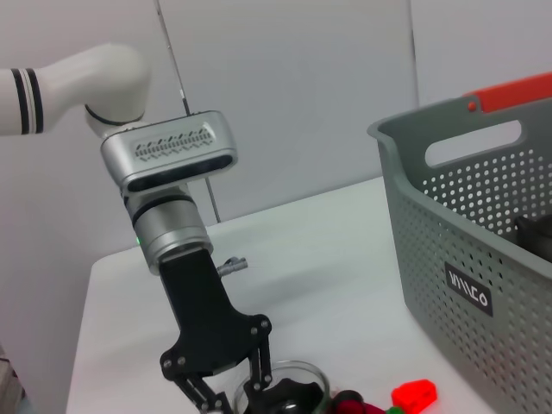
**Work out how far the teacup at column 289, row 386 is from the camera's viewpoint. Give it in mm. Roughly is fine.**
417 mm

**the depth at point column 442, row 112 (mm)? Roughly is fine.**
524 mm

**Can you see whether point column 202, row 247 or point column 259, row 289 is farther from the camera?**
point column 259, row 289

**Depth to point column 93, row 238, please. Give it in mm. Roughly is fine.**
877 mm

**between point column 35, row 78 and point column 491, row 316 which is further from camera**
point column 35, row 78

